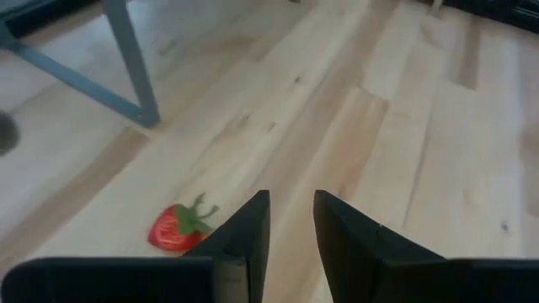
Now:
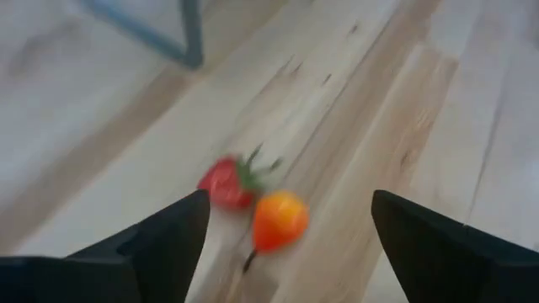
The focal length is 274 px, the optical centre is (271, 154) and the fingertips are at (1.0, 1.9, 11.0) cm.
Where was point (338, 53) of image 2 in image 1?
[283, 103]
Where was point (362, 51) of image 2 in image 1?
[304, 99]
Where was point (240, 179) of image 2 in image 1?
[186, 224]
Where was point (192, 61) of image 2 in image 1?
[149, 121]
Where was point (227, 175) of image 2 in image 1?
[173, 221]
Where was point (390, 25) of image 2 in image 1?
[329, 74]
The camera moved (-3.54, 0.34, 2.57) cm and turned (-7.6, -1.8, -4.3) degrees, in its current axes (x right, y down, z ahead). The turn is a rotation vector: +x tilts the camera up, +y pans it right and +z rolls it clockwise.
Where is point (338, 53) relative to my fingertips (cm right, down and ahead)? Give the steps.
Match in image 1: (283, 103)
Lens distortion: small
With the camera's turn undone = (283, 103) rotated by (7.6, 1.8, 4.3) degrees = (298, 66)
Disparity in x = 298 - 338 = -40 px
Pixels from centre = 298 - 271 = 27 px
Depth = (focal length * move right - pixels from centre * move ahead) / disparity = (274 * (-3.54) - 27 * 2.57) / (-40) = (-969.96 - 69.39) / (-40) = -1039.35 / (-40) = 26.0 cm
Right of the camera = (x - centre x) * depth / focal length = (338 - 271) * 26.0 / 274 = 6.4 cm
Down from the camera = (y - centre y) * depth / focal length = (53 - 154) * 26.0 / 274 = -9.6 cm
Offset = (right, down, depth) - fingertips = (6.4, -9.6, 26.0) - (1.0, 1.9, 11.0) = (5.4, -11.5, 15.0) cm
Between the fingers? no
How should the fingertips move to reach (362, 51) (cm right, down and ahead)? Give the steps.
Match in image 1: (304, 99)
Lens distortion: small
With the camera's turn undone = (304, 99) rotated by (7.6, 1.8, 4.3) degrees = (320, 63)
Disparity in x = 320 - 362 = -42 px
Pixels from centre = 320 - 271 = 49 px
Depth = (focal length * move right - pixels from centre * move ahead) / disparity = (274 * (-3.54) - 49 * 2.57) / (-42) = (-969.96 - 125.93) / (-42) = -1095.89 / (-42) = 26.1 cm
Right of the camera = (x - centre x) * depth / focal length = (362 - 271) * 26.1 / 274 = 8.7 cm
Down from the camera = (y - centre y) * depth / focal length = (51 - 154) * 26.1 / 274 = -9.8 cm
Offset = (right, down, depth) - fingertips = (8.7, -9.8, 26.1) - (1.0, 1.9, 11.0) = (7.7, -11.7, 15.1) cm
Between the fingers? no
